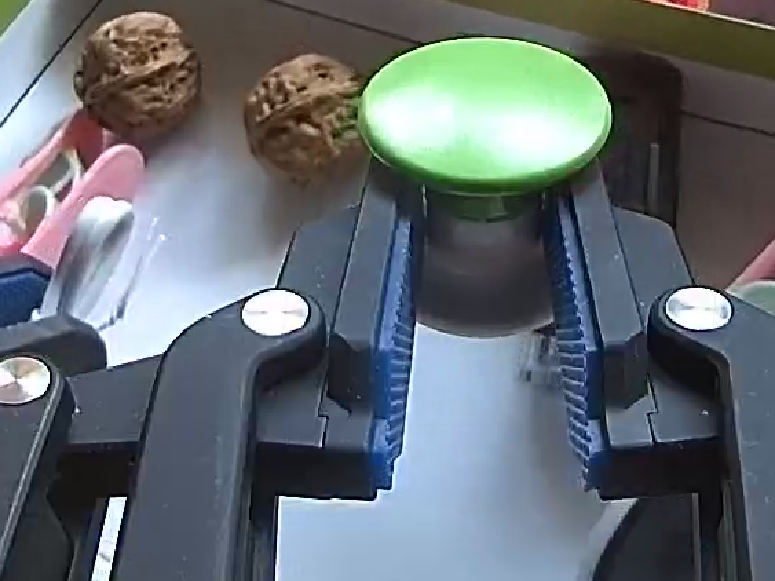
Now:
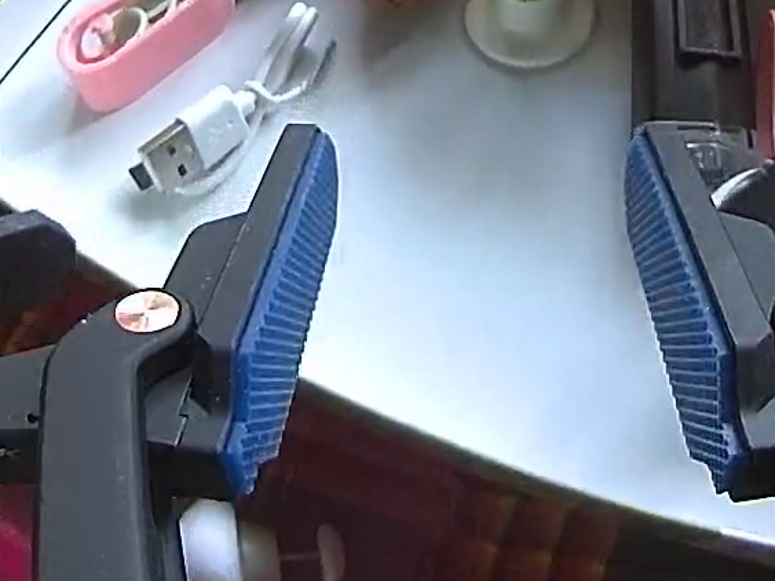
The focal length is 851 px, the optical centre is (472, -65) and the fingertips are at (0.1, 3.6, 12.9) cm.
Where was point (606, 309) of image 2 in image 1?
[531, 558]
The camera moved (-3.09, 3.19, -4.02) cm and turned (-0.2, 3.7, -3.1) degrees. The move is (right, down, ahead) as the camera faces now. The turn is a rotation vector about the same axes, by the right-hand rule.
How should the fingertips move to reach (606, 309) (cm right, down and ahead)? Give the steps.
Same point in image 1: (531, 558)
Lens distortion: too large to triangulate
Depth ≈ 16.3 cm
Right of the camera ≈ 2.8 cm
Down from the camera ≈ 7.8 cm
From the fingertips = (right, down, depth) − fingertips = (2.8, 7.8, 16.3) − (0.1, 3.6, 12.9) = (2.7, 4.2, 3.4) cm
Between the fingers? no
